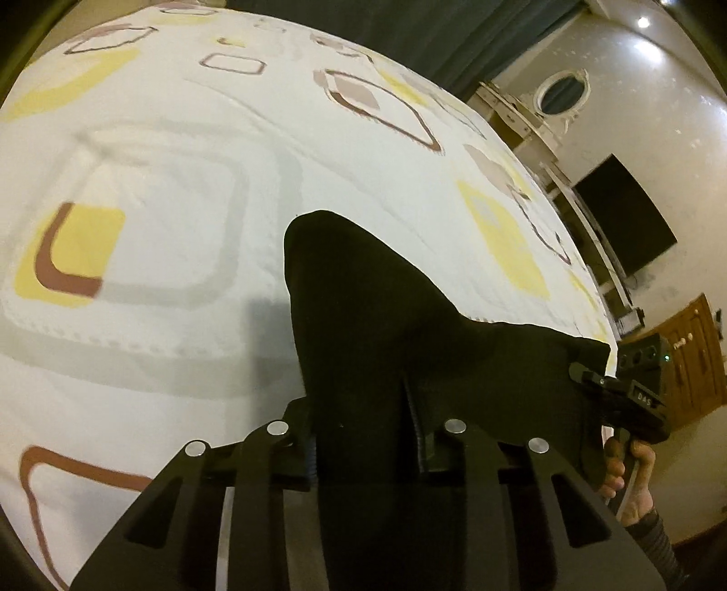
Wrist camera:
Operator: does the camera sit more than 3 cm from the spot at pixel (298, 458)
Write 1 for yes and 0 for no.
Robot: 1
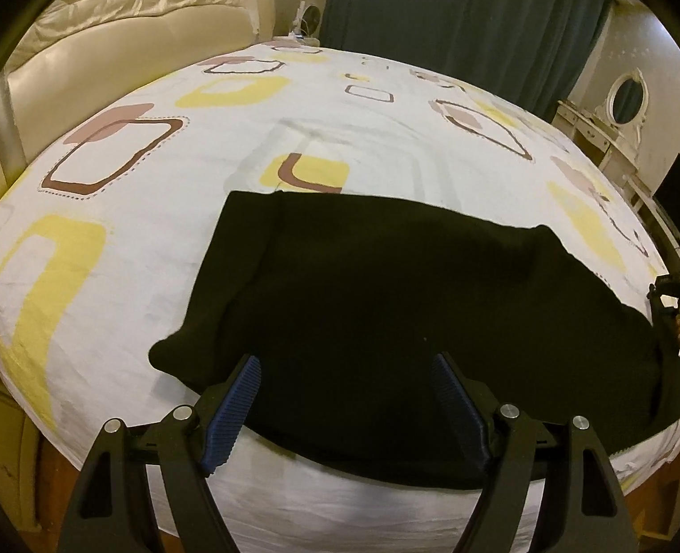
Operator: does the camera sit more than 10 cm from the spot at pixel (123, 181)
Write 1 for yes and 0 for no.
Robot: 1
